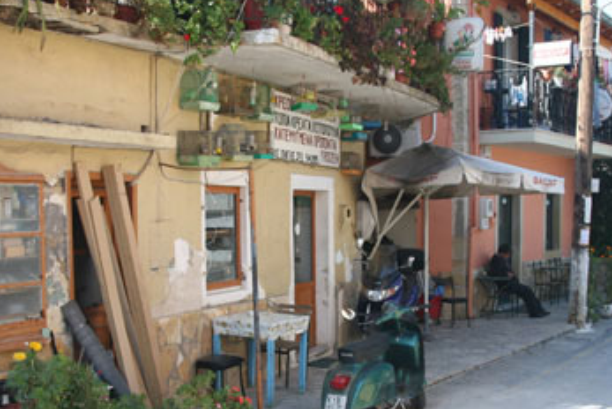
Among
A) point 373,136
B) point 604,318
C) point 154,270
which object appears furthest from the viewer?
point 604,318

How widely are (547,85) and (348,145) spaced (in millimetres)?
6592

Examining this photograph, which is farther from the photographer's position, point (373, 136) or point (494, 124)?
point (494, 124)

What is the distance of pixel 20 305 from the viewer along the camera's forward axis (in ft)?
21.7

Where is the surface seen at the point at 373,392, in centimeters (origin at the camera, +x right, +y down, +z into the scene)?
(65, 182, 752)

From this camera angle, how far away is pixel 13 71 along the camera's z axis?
6692 mm

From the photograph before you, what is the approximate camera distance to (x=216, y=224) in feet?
30.4

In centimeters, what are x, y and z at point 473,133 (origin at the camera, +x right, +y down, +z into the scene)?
(335, -141, 1592)

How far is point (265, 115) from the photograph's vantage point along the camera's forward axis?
31.4 feet

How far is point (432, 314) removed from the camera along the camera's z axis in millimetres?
14040

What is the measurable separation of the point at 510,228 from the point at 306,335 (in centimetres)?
1000

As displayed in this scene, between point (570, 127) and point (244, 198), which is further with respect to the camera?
point (570, 127)

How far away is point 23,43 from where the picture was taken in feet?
22.2

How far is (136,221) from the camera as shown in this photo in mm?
7861

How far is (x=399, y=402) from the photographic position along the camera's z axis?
8.05 meters

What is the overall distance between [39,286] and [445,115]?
10.3 m

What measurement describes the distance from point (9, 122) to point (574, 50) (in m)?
12.4

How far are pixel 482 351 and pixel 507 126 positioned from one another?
5909 mm

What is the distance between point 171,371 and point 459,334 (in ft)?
22.5

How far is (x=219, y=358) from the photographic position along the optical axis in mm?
8241

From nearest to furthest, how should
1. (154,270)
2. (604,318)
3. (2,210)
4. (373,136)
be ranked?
(2,210) < (154,270) < (373,136) < (604,318)

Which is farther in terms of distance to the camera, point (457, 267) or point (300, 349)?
point (457, 267)

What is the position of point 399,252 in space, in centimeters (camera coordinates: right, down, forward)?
(159, 84, 1338)
